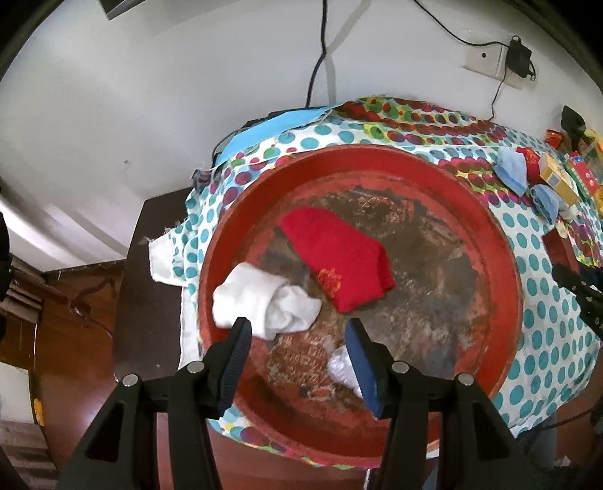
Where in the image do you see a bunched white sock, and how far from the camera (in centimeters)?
[264, 305], 17.0 centimeters

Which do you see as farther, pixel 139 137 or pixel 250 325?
pixel 139 137

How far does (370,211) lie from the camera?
0.244m

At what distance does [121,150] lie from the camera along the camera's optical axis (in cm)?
37.4

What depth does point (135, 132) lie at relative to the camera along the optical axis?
13.39 inches

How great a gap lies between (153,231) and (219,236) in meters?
0.374

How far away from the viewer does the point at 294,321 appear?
184mm

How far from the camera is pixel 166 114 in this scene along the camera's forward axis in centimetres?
32.1

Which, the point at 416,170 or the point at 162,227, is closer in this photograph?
the point at 416,170

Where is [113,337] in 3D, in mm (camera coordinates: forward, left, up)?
(378, 414, -175)

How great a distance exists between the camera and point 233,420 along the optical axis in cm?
17.5

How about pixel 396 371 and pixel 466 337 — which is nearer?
pixel 396 371

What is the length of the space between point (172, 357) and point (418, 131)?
1.873 ft

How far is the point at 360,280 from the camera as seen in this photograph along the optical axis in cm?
16.4

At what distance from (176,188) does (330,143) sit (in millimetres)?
426

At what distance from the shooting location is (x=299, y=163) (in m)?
0.245

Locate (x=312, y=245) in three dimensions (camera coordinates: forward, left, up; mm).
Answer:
(189, -12, 12)

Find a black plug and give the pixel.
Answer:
[518,57]

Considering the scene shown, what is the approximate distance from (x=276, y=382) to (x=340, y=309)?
87mm
